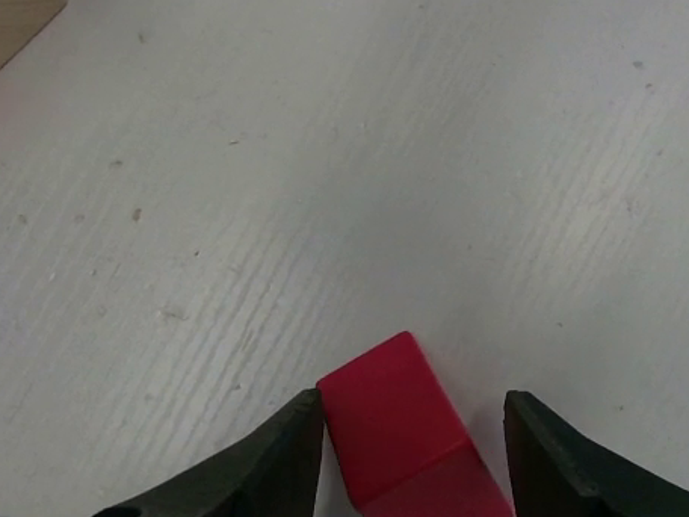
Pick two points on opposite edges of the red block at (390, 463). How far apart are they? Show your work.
Real size: about 2.9 cm
Opposite edges: (346, 489), (461, 424)
Size in pixels = sqrt((461 - 346)^2 + (489 - 424)^2) = 132 px
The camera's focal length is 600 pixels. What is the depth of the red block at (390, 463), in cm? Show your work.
Depth = focal length * real size / size in pixels = 600 * 2.9 / 132 = 13.2 cm
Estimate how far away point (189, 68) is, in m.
0.17
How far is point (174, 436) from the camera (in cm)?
16.0
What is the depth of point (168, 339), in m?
0.16
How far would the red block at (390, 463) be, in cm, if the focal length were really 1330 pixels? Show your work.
Depth = focal length * real size / size in pixels = 1330 * 2.9 / 132 = 29.2 cm
